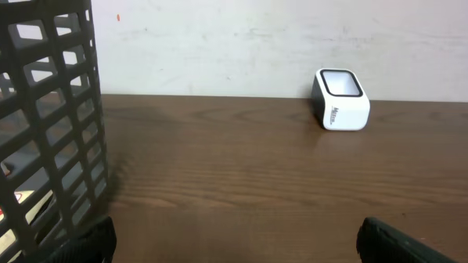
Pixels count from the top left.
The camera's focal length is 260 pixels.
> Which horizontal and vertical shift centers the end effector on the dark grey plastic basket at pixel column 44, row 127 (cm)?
Aligning the claw with the dark grey plastic basket in the gripper's own frame takes 12.8 centimeters to the left and 0.6 centimeters up.
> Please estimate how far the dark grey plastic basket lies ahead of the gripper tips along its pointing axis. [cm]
Ignoring sideways offset, the dark grey plastic basket is ahead of the fingertips along the approach axis by 8.5 centimeters.
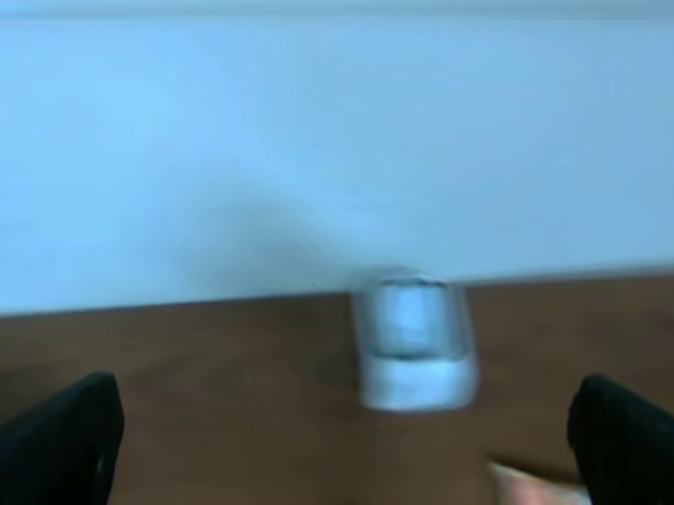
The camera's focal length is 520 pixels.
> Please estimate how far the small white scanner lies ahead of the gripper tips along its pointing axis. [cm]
Ignoring sideways offset, the small white scanner is ahead of the fingertips along the approach axis by 36.1 centimeters.
